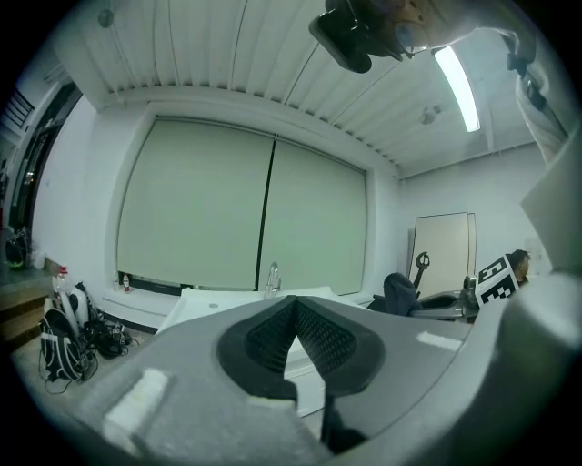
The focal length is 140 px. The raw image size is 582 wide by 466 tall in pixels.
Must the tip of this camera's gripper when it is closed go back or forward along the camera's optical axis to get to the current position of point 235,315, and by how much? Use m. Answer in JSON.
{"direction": "back", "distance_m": 0.034}

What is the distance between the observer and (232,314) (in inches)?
3.05

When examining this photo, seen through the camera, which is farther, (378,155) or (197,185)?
(378,155)

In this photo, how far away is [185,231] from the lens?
1.177m

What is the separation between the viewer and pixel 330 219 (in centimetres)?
184.9

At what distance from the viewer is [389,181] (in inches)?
88.50

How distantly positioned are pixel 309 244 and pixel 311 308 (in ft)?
5.347

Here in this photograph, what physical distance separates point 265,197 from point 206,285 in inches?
45.30

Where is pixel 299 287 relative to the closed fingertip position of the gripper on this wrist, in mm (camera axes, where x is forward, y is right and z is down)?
(1505, 83, 657)

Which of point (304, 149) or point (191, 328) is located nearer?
point (191, 328)

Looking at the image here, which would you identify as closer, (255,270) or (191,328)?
(191,328)

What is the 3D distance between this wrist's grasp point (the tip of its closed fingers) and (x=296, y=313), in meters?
0.018

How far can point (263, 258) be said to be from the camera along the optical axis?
1.471 m

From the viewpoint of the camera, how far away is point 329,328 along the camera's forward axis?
70 millimetres

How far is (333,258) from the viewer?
1.829 meters

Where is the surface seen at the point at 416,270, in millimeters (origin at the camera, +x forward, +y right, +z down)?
(1611, 1868, 623)

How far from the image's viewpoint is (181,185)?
1172mm

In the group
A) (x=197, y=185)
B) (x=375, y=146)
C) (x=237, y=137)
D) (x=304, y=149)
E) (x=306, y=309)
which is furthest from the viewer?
(x=375, y=146)

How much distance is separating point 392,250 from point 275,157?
2.427 metres

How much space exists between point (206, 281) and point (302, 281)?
108.6 cm

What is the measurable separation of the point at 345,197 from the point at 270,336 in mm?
2154

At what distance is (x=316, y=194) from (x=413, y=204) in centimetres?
203.5

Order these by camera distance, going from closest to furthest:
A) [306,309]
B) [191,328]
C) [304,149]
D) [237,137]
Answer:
[191,328] < [306,309] < [237,137] < [304,149]

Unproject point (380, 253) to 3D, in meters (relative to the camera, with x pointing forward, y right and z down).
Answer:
(1.986, 1.430, 0.387)

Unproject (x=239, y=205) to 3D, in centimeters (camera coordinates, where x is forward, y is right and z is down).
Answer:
(140.8, -56.4, -26.2)

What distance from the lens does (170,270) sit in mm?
1091

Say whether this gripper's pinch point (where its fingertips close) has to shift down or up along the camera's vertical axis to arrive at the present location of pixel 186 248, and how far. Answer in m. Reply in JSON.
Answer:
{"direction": "down", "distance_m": 0.132}
